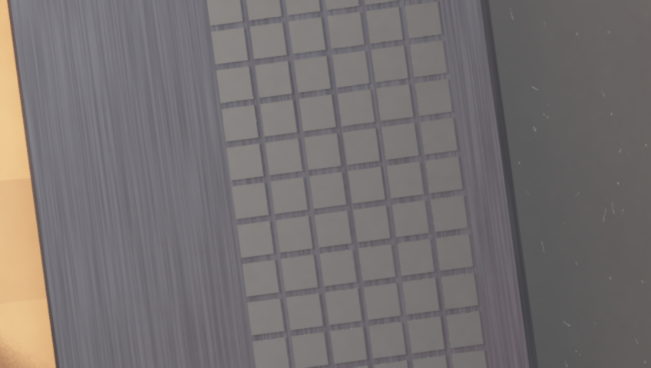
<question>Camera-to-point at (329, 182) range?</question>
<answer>About 117.1 cm</answer>
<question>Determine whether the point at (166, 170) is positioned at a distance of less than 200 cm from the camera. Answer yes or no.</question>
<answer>Yes</answer>
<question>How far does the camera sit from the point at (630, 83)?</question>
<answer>About 106.0 cm</answer>
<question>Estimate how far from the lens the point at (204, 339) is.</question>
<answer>About 117.2 cm</answer>
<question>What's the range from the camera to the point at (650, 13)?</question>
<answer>About 103.9 cm</answer>
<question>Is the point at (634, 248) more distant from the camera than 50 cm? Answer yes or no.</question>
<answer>Yes</answer>
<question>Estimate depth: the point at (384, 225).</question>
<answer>About 117.1 cm</answer>
